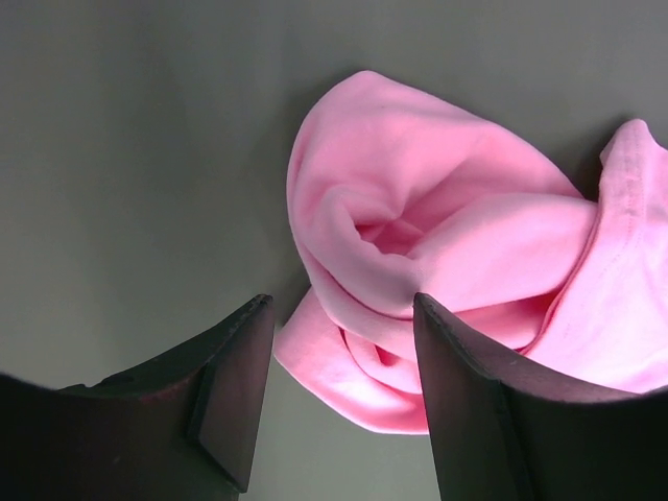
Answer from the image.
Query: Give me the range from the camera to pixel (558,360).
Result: 192 mm from the camera.
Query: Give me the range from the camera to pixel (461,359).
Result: 88 mm from the camera.
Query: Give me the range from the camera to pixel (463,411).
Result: 86 mm from the camera.
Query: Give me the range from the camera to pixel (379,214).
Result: 176 mm from the camera.
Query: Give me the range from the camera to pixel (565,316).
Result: 186 mm from the camera.
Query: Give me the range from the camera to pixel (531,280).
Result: 178 mm from the camera.
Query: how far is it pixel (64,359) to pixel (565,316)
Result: Just about 245 mm.
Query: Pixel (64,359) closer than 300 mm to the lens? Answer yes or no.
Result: Yes
